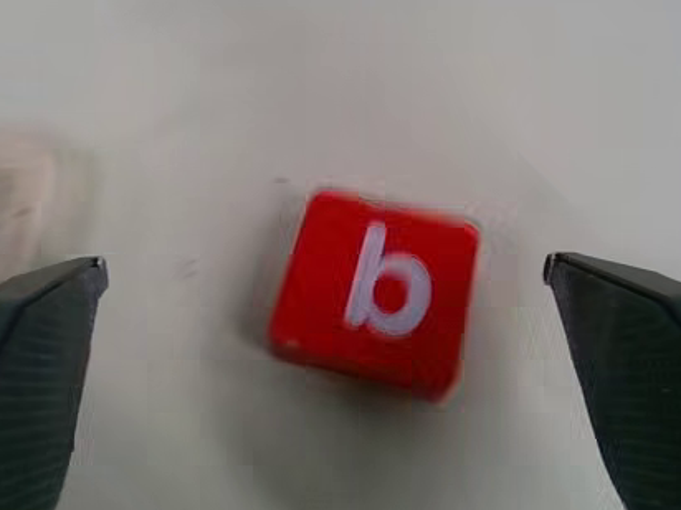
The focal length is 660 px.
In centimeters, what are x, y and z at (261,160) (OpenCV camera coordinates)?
(-1.8, -2.1, 14.3)

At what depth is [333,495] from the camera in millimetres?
118

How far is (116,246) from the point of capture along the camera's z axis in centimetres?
13.2

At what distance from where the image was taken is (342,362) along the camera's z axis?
0.387 feet

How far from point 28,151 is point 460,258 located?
9.7 centimetres

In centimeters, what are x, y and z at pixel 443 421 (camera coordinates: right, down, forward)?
(1.9, 3.1, 12.3)

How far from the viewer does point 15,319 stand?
0.071 m

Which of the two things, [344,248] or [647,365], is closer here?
[647,365]

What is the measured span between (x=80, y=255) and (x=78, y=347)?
4.4 centimetres

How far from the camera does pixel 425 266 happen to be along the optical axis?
0.125m

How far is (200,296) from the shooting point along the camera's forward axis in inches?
5.14

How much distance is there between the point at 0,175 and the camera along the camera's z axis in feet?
0.449

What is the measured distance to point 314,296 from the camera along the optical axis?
0.401 feet

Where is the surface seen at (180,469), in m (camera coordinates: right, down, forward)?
(-0.029, 0.039, 0.118)

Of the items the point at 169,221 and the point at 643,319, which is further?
the point at 169,221

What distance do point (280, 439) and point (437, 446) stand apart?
0.094ft

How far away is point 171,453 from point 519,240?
80 mm

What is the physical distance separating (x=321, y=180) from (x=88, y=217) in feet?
0.164

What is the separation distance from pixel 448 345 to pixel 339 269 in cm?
2.4

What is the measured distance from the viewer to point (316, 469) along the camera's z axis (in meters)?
0.120

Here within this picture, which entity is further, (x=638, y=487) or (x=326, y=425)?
(x=326, y=425)
